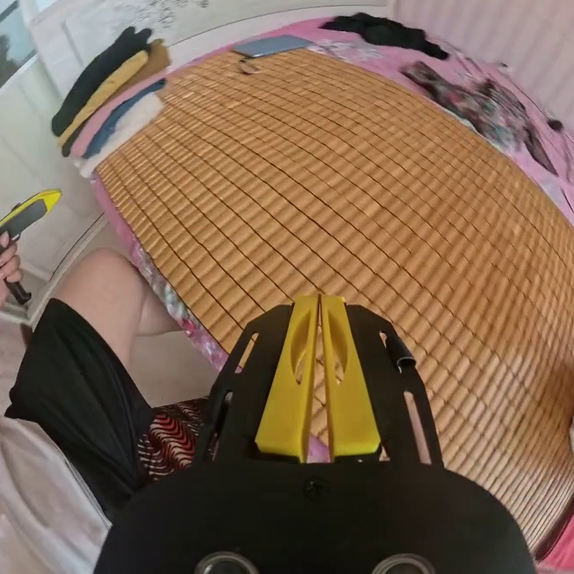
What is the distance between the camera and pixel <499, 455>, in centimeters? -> 18.3
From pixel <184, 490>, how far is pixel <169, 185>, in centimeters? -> 36.8
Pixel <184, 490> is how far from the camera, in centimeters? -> 4.2
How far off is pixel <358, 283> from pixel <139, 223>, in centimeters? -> 30.2
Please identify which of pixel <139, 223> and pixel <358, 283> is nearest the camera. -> pixel <358, 283>
